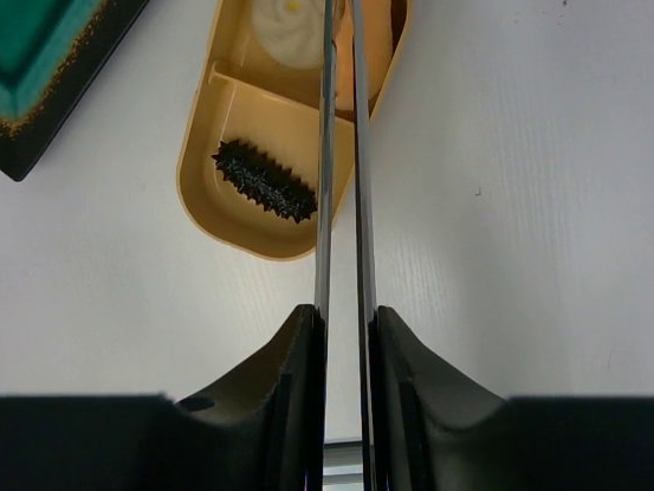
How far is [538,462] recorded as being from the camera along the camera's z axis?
30 millimetres

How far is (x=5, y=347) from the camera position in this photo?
39.9cm

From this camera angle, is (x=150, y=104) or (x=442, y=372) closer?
(x=442, y=372)

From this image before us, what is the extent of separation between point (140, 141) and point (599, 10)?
0.302 metres

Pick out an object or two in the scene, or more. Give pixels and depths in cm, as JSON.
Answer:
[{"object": "beige ball", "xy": [289, 14], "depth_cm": 25.5}, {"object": "yellow-orange lunch box", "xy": [231, 215], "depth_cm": 32.7}]

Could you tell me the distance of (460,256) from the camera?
31.9 centimetres

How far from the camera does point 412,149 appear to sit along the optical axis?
0.302 m

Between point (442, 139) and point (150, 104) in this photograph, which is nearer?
point (442, 139)

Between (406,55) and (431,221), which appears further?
(431,221)

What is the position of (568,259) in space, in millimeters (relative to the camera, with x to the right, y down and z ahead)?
(166, 10, 309)

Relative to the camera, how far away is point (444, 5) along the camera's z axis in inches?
10.78

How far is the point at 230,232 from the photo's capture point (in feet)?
1.043

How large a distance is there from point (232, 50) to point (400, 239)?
0.528ft

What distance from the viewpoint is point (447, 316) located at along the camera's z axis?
0.334m

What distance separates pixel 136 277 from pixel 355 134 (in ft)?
0.663

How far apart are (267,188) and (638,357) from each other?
0.292m

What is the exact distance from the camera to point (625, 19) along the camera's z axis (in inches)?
10.30

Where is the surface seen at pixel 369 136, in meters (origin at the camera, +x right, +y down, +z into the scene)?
(0.028, -0.071, 0.302)
